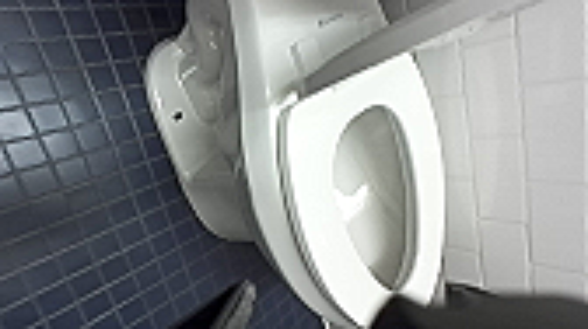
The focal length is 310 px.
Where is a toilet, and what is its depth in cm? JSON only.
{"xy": [309, 166], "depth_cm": 37.0}
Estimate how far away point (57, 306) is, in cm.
56.0
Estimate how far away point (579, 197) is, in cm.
48.3
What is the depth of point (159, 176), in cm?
67.2
